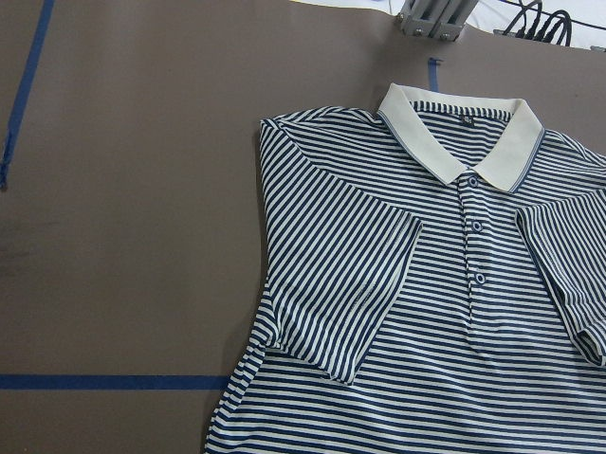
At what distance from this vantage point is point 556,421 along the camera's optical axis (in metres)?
0.366

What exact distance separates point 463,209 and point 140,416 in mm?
331

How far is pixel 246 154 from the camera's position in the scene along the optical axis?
0.411 m

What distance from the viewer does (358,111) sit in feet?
1.443

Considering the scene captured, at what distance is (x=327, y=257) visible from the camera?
1.264 feet

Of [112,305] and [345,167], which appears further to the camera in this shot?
[345,167]

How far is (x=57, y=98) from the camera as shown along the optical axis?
39.4 cm

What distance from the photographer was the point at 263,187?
0.400m

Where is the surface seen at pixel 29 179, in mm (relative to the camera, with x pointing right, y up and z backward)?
(-225, 39, -362)

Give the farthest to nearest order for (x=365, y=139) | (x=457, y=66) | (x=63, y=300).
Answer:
(x=457, y=66) → (x=365, y=139) → (x=63, y=300)

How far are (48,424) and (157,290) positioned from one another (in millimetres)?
115

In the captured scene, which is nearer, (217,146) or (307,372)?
(307,372)

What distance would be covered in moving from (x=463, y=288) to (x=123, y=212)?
302 millimetres

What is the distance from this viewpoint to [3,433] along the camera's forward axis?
0.962 ft

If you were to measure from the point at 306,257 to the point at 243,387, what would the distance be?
0.117 metres

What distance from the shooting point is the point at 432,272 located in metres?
0.398

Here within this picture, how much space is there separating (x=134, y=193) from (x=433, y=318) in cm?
27.7

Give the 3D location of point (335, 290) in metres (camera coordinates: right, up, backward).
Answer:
(0.027, -0.054, -0.372)

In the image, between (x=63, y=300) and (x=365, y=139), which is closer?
(x=63, y=300)

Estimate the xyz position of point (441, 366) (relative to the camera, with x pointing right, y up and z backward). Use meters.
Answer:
(0.115, -0.115, -0.364)

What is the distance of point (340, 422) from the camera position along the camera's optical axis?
1.096ft

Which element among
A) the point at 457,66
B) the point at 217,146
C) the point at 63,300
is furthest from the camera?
the point at 457,66

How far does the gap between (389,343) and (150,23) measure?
0.385 metres
